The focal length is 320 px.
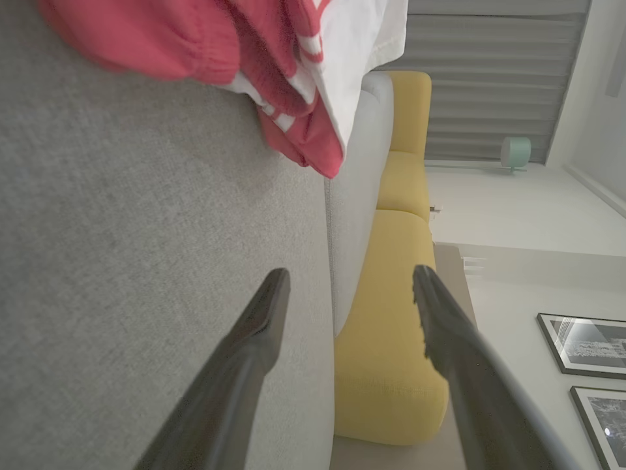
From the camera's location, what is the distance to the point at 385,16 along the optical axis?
8.46 inches

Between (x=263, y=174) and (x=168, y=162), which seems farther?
(x=263, y=174)

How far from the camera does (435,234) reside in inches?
84.01

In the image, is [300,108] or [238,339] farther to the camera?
[300,108]

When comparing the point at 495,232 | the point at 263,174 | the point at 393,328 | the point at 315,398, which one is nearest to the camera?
the point at 263,174

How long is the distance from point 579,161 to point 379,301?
345.9cm

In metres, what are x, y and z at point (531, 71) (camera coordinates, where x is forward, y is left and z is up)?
(3.034, -2.223, 1.685)

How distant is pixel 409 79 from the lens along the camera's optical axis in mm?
2624

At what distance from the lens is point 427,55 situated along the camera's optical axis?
324.4cm

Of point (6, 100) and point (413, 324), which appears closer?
point (6, 100)

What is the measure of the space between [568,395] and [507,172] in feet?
8.65

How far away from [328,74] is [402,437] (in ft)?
3.44

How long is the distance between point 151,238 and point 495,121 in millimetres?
4027

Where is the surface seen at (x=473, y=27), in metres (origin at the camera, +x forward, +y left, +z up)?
(3.008, -1.573, 2.060)

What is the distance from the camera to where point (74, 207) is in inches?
4.20

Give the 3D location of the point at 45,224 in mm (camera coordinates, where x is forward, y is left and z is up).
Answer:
(100, 78, 3)

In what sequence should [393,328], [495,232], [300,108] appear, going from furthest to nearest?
[495,232] → [393,328] → [300,108]

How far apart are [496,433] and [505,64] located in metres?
4.00

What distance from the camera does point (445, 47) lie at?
3.16m

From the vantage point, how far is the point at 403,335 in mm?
964

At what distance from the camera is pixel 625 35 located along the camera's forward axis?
2.58m

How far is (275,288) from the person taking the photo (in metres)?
0.10

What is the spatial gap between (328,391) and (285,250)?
344 millimetres
